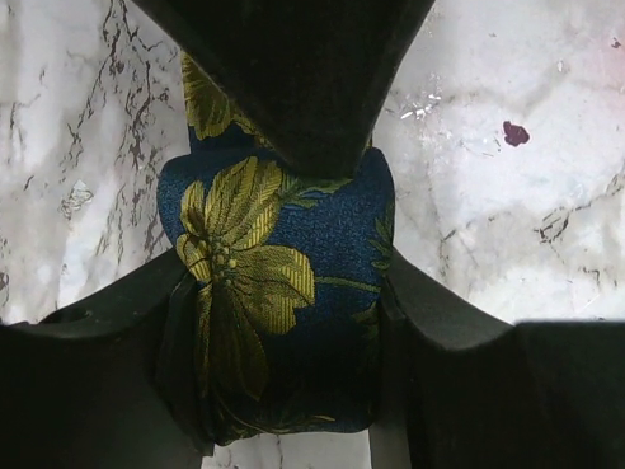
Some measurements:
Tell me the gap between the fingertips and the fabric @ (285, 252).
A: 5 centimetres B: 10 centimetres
A
